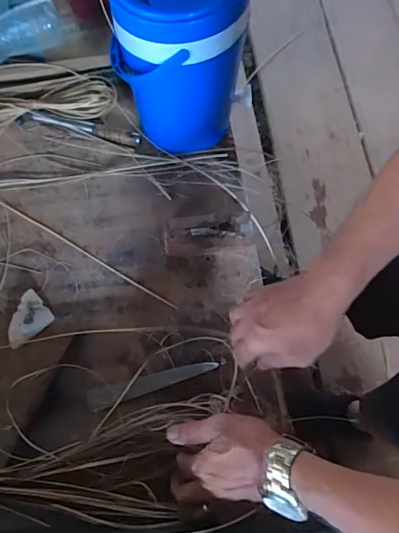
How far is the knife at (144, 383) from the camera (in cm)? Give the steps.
Opposite edges: (88, 405), (217, 362)
True span parallel to the image plane ~ 18.3 cm
Apparent span = sqrt((217 - 88)**2 + (405 - 362)**2) = 136 px
Focal length ~ 430 px
Depth = focal length * true span / apparent span = 430 * 18.3 / 136 = 57.9 cm
